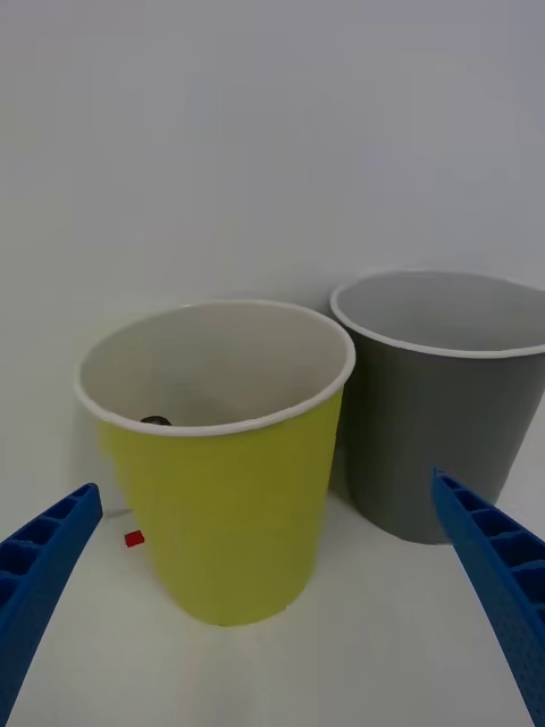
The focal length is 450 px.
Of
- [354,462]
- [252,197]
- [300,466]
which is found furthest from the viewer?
[354,462]

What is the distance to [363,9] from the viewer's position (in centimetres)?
38.4

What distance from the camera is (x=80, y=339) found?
0.40 metres

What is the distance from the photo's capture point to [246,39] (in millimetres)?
359

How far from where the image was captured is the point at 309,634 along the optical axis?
0.37 meters

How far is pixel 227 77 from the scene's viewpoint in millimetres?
363

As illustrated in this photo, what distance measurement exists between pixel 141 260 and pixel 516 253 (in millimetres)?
434

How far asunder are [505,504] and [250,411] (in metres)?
0.30

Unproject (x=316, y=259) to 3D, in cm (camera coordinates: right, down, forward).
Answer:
(4.6, -10.7, 45.0)

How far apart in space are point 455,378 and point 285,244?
0.670 ft

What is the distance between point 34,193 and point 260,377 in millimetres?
244

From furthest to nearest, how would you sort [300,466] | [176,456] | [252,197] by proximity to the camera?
[252,197]
[300,466]
[176,456]

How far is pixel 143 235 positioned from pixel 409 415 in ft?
0.89

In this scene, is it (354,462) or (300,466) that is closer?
(300,466)

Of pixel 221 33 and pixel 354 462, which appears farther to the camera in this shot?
pixel 354 462

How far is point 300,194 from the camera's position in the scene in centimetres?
41.8

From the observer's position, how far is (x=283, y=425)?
26.6cm

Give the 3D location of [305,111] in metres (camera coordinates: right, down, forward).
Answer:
(0.031, -0.225, 0.393)

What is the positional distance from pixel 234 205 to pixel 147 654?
0.39 m

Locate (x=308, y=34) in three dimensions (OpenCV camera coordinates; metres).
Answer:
(0.032, -0.280, 0.374)

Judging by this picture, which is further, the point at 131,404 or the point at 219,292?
the point at 219,292

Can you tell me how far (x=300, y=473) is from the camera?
1.012 ft

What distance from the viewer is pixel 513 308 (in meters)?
0.45
